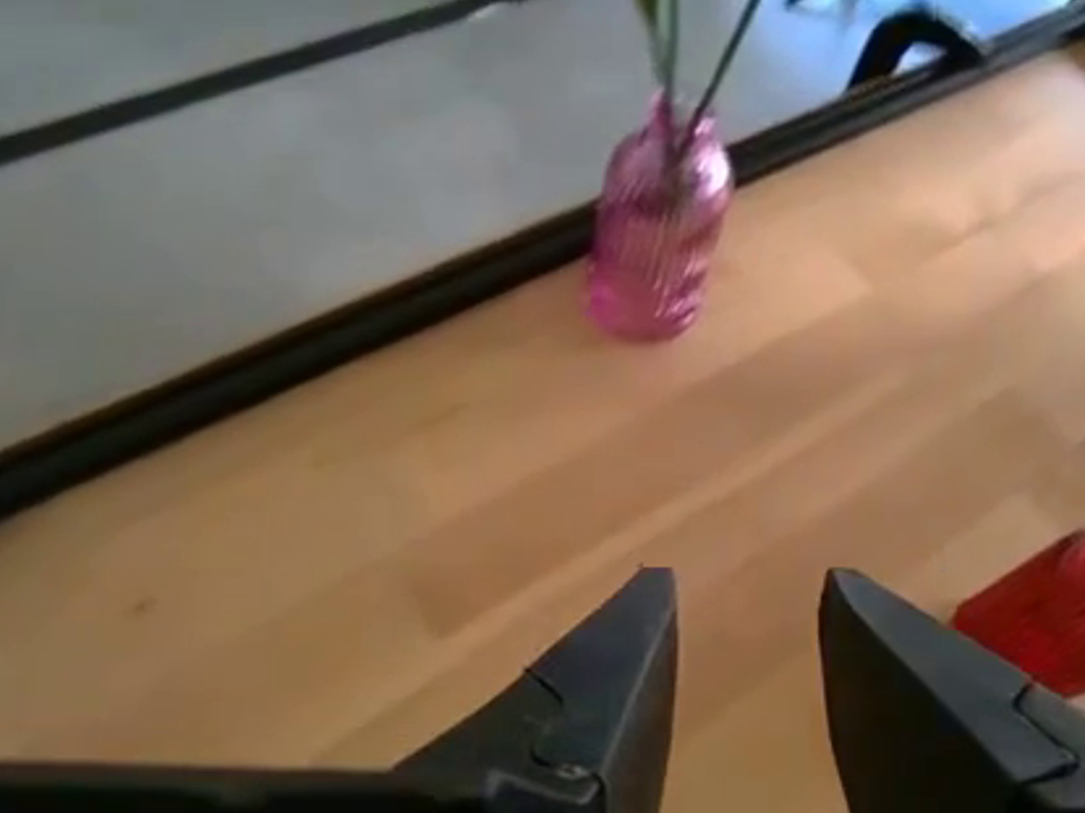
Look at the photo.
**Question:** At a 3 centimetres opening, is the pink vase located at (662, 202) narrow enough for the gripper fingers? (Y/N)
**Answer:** N

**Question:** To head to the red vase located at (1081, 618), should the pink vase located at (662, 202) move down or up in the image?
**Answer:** down

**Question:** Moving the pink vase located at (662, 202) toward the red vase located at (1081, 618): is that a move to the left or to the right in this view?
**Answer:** right

